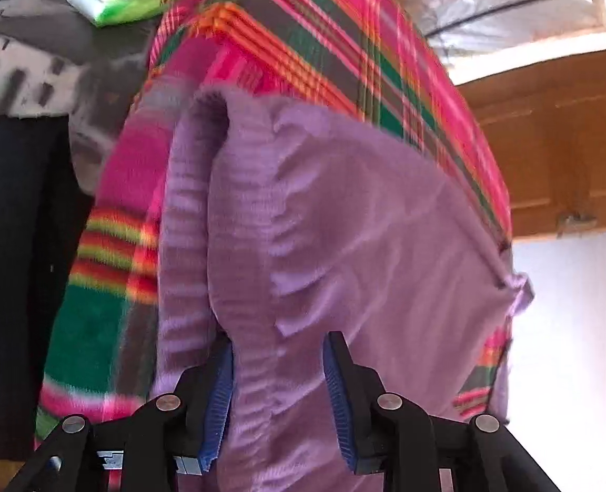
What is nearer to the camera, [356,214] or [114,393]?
[114,393]

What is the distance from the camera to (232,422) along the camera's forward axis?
10.6 centimetres

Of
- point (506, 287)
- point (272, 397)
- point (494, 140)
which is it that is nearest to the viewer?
point (272, 397)

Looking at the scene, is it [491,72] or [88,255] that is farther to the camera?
[491,72]

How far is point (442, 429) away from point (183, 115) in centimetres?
13.6

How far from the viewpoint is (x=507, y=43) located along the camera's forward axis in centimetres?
122.2

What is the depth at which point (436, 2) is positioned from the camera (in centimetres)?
113.8

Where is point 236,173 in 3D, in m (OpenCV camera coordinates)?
(-0.025, -0.028, 0.118)

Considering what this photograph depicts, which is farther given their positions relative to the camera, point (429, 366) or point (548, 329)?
point (548, 329)

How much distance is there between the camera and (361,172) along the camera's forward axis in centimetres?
16.8

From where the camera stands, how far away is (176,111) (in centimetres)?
12.0

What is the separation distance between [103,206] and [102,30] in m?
0.221

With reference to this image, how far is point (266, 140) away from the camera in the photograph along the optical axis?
125mm

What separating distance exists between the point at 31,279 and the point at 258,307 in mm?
146

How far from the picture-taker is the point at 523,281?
51.1cm

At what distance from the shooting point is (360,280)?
165 millimetres

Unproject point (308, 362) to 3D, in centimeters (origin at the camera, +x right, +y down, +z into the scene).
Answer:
(0.3, 5.1, 13.4)

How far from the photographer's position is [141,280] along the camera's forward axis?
105 millimetres

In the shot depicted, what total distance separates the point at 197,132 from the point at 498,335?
584 mm

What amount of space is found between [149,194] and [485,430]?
0.429ft

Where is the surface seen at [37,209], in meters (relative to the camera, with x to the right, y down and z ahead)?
(-0.159, -0.023, 0.145)

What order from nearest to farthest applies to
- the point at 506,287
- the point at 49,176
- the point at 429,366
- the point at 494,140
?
the point at 49,176
the point at 429,366
the point at 506,287
the point at 494,140

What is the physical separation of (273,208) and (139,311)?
0.065m
